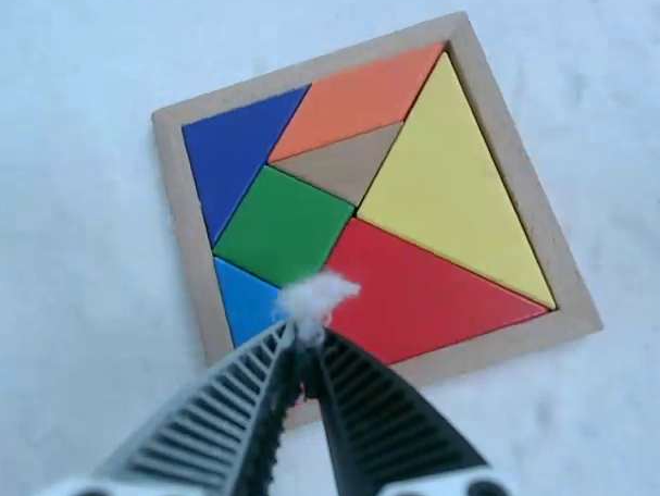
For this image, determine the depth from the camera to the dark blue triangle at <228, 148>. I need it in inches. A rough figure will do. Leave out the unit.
7
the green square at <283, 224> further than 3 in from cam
Yes.
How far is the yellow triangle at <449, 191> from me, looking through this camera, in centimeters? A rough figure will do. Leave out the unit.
16
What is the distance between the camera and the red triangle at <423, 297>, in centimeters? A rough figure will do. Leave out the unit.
16
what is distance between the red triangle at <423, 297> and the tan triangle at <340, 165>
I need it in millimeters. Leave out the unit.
53
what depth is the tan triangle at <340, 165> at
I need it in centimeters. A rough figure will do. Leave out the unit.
17
